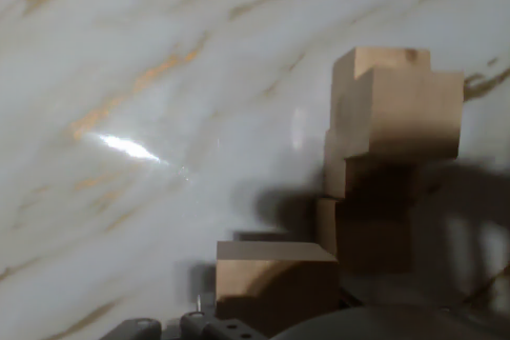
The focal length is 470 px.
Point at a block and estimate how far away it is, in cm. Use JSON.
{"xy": [363, 226], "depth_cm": 30.7}
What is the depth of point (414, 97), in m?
0.254
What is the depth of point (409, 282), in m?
0.361
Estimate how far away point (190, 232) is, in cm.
35.9
